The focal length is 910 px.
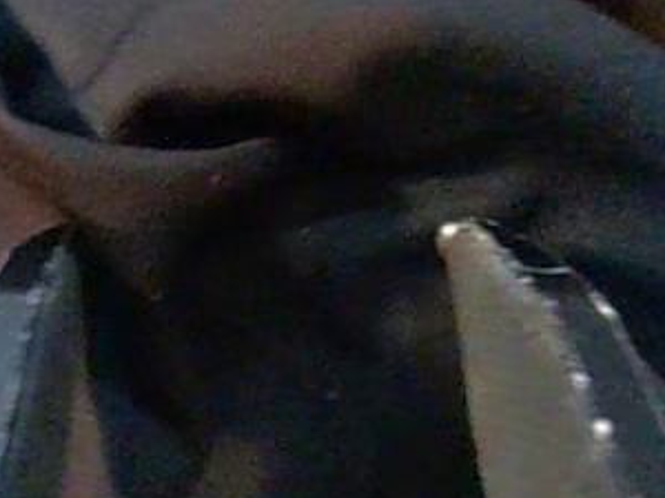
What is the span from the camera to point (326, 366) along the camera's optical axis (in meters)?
0.112

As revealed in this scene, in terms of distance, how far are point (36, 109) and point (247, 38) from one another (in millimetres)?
25

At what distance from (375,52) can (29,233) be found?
1.73 inches

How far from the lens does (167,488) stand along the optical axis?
0.352 ft

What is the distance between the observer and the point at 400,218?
0.354 ft

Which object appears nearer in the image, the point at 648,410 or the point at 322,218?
the point at 648,410

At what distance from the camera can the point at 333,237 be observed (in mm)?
109

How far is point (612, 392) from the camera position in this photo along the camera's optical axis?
78mm

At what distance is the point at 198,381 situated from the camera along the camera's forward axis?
0.109 metres

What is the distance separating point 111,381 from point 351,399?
1.11 inches

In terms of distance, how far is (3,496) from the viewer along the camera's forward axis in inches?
2.64

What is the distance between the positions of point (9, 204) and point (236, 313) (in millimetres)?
30

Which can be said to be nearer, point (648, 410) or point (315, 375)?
point (648, 410)

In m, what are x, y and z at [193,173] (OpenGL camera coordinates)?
(-0.015, 0.008, -0.095)

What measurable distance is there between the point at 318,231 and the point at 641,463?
46 mm

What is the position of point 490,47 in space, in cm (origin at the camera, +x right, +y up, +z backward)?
(1.5, 2.0, -8.9)

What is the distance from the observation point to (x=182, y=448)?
4.27 inches

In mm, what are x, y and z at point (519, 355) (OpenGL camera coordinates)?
(17, -9, -88)

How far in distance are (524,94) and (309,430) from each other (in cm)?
4.6

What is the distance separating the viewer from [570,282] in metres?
0.090

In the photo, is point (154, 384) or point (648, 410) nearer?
point (648, 410)
